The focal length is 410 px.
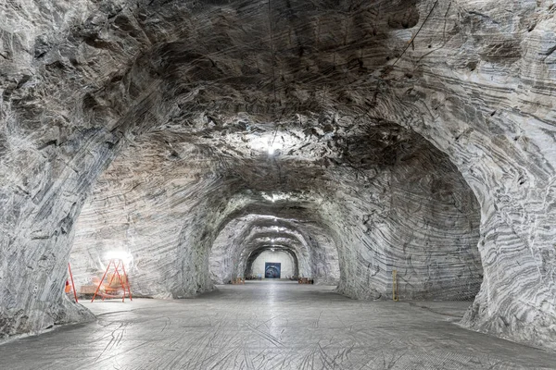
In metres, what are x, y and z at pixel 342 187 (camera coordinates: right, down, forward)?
(1.83, 0.07, 11.57)

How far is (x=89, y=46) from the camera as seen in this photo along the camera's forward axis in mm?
4664

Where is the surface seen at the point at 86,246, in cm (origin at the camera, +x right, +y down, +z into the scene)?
(-552, 178, 1175)

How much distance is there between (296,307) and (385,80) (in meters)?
5.23

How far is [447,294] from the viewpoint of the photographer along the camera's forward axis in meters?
10.9

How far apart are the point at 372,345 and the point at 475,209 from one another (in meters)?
7.54

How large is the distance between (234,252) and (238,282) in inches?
87.9

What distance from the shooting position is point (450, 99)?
565 cm

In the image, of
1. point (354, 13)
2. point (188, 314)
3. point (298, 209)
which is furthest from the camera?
point (298, 209)

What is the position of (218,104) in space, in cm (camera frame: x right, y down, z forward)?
(-109, -147, 745)

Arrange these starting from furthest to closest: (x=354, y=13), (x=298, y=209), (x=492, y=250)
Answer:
(x=298, y=209) → (x=492, y=250) → (x=354, y=13)

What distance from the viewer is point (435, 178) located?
10312mm

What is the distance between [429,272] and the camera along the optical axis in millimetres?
10820

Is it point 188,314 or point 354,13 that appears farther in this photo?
point 188,314

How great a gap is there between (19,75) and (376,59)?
4.40 meters

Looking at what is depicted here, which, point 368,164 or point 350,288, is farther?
point 350,288

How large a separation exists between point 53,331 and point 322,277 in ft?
65.9

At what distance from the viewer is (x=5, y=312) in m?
4.56

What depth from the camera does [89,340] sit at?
4.62 meters

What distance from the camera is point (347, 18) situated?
16.1 ft

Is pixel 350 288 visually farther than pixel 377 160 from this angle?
Yes

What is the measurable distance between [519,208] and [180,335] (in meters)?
4.51

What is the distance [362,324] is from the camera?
6.26 metres
